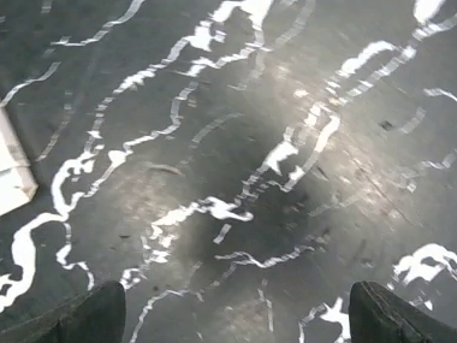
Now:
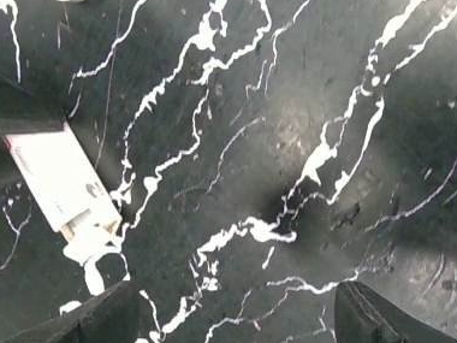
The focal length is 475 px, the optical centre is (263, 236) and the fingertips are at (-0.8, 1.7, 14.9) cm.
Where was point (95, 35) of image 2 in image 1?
[90, 12]
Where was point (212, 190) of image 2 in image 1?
[180, 169]
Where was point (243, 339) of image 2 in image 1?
[183, 311]
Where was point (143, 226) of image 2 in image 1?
[99, 197]
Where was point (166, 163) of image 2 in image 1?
[139, 139]
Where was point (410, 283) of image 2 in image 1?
[339, 261]
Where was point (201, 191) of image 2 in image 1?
[169, 169]
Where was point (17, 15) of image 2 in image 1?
out of view
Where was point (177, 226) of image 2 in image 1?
[137, 199]
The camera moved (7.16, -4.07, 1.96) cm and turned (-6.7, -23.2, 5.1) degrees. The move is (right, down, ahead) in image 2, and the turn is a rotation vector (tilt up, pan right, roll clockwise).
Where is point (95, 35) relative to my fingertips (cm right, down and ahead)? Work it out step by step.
In image 1: (90, 12)
Lens distortion: small
Corrected for the turn = (90, 12) rotated by (6.7, 23.2, -5.1) degrees = (264, -34)
Parallax in x = 264 - 95 = 169 px
Pixels from centre = 264 - 263 = 1 px
Depth = (focal length * move right - pixels from centre * move ahead) / parallax = (475 * 7.16 - 1 * 1.96) / 169 = (3401 - 1.96) / 169 = 3399.04 / 169 = 20.1 cm
Right of the camera = (x - centre x) * depth / focal length = (95 - 263) * 20.1 / 475 = -7.1 cm
Down from the camera = (y - centre y) * depth / focal length = (35 - 236) * 20.1 / 475 = -8.5 cm
From the fingertips = (right, down, depth) - fingertips = (-7.1, -8.5, 20.1) - (-0.8, 1.7, 14.9) = (-6.3, -10.2, 5.2) cm
Between the fingers? no
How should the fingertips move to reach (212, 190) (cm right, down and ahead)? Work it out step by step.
In image 1: (180, 169)
Lens distortion: small
Corrected for the turn = (180, 169) rotated by (6.7, 23.2, -5.1) degrees = (367, 109)
Parallax in x = 367 - 212 = 155 px
Pixels from centre = 367 - 263 = 104 px
Depth = (focal length * move right - pixels from centre * move ahead) / parallax = (475 * 7.16 - 104 * 1.96) / 155 = (3401 - 203.84) / 155 = 3197.16 / 155 = 20.6 cm
Right of the camera = (x - centre x) * depth / focal length = (212 - 263) * 20.6 / 475 = -2.2 cm
Down from the camera = (y - centre y) * depth / focal length = (190 - 236) * 20.6 / 475 = -2.0 cm
From the fingertips = (right, down, depth) - fingertips = (-2.2, -2.0, 20.6) - (-0.8, 1.7, 14.9) = (-1.4, -3.7, 5.7) cm
Between the fingers? no
